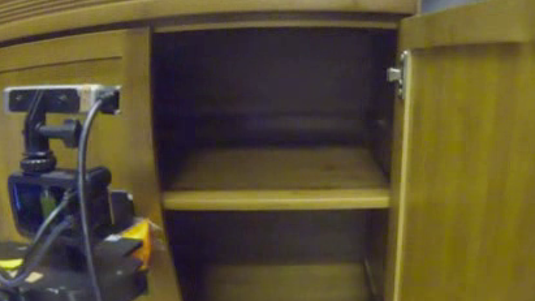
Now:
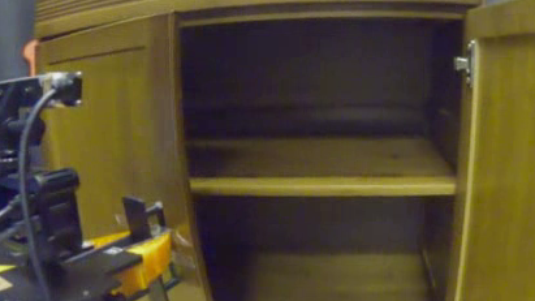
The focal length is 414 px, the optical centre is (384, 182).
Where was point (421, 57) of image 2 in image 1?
[360, 67]
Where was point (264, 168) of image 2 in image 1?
[199, 181]
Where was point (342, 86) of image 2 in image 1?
[281, 95]
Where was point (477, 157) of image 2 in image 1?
[409, 169]
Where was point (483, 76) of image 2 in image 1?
[415, 87]
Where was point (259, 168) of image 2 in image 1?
[194, 181]
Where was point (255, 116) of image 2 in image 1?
[194, 126]
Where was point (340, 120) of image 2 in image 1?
[278, 130]
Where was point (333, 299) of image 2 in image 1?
out of view
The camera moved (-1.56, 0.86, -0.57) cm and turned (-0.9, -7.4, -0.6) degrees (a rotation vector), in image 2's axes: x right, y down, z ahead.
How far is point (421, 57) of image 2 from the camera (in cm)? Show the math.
Match in image 1: (360, 67)
Lens distortion: too large to triangulate
Depth ≈ 78.7 cm
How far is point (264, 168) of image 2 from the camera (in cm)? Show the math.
Match in image 1: (199, 181)
Lens distortion: too large to triangulate
Depth ≈ 55.1 cm
